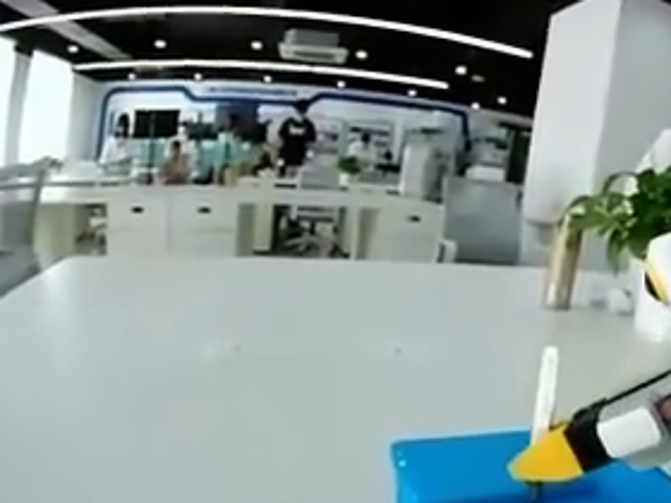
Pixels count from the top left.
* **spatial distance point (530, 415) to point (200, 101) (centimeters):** 535.8
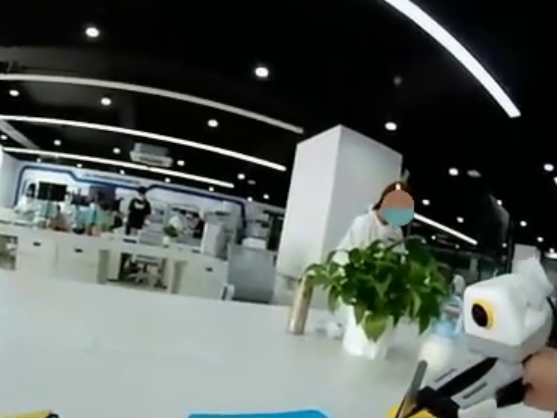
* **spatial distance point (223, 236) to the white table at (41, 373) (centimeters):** 303.4
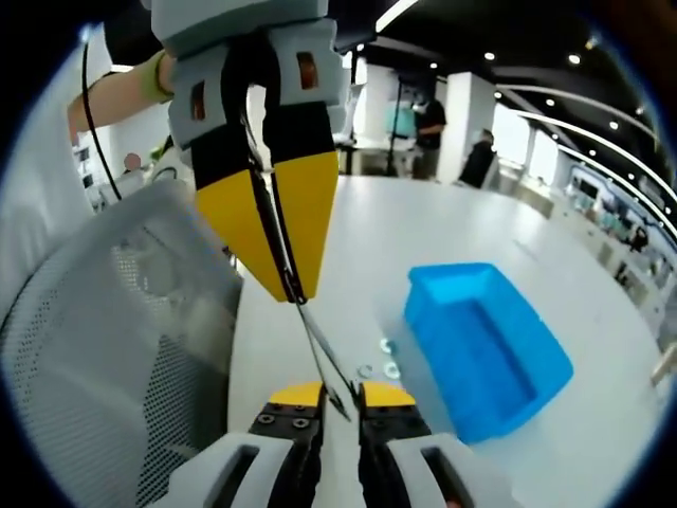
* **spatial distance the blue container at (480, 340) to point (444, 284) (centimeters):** 7.5
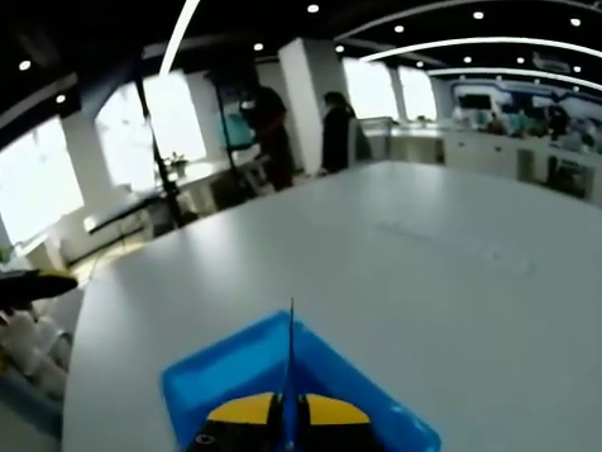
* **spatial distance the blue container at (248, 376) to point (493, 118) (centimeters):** 503.1
